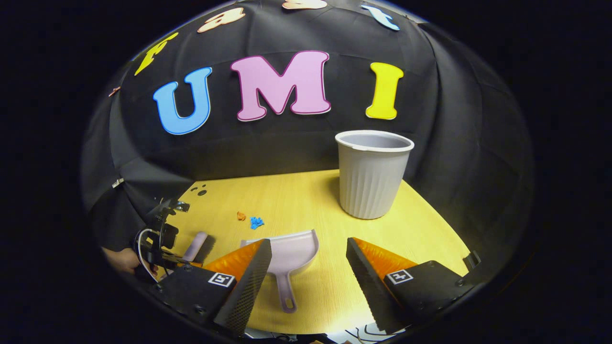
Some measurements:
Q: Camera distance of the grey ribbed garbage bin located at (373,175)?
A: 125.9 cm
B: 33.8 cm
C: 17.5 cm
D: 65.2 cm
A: B
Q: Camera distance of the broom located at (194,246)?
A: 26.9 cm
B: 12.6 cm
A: A
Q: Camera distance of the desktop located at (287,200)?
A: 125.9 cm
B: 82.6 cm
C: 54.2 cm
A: C
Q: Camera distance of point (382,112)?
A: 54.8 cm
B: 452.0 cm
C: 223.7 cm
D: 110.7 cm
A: A
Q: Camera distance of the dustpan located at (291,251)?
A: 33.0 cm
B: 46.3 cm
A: A
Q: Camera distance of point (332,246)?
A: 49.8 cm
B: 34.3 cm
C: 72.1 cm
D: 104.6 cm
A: B
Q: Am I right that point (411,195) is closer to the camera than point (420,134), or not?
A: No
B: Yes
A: B
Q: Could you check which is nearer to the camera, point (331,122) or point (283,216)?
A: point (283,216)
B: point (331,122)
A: A
